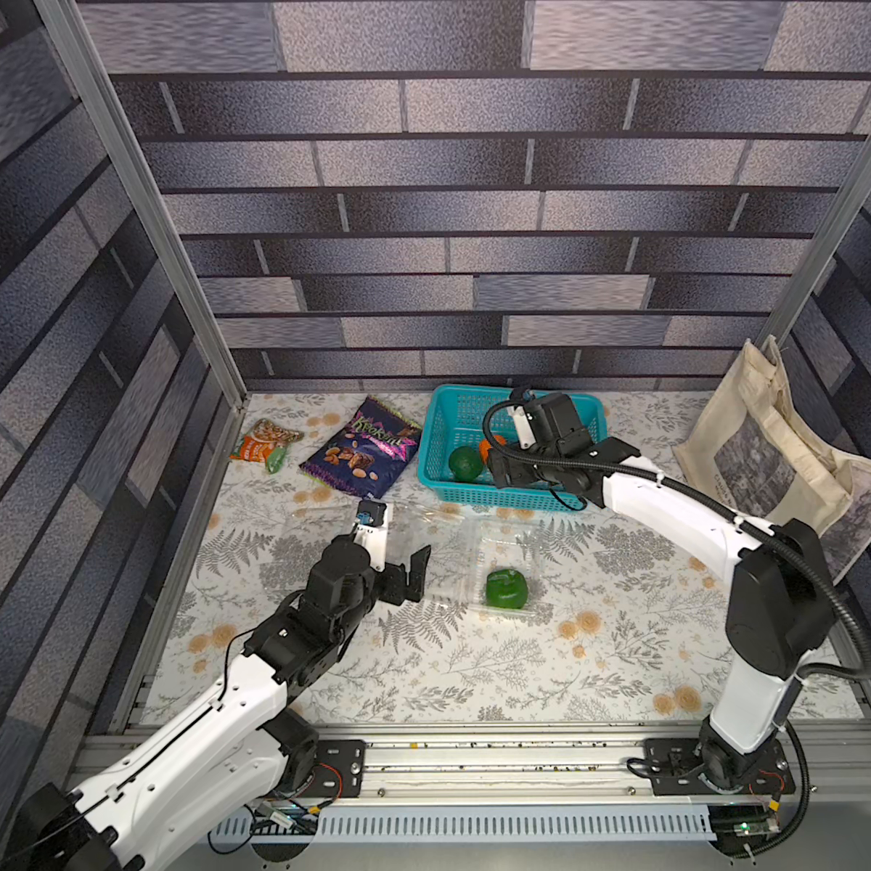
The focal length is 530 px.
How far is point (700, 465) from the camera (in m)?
1.070
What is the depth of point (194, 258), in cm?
100.2
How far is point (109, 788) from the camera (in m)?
0.436
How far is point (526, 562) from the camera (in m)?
0.966
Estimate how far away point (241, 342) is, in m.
1.167
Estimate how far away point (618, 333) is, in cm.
115.9
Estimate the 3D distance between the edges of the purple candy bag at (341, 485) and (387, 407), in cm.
20.6
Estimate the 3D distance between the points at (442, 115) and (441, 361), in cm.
50.7
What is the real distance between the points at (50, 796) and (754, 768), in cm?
78.0
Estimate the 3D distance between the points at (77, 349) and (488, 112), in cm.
71.3
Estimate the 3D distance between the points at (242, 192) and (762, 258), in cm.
96.9
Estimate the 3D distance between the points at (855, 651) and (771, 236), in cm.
76.1
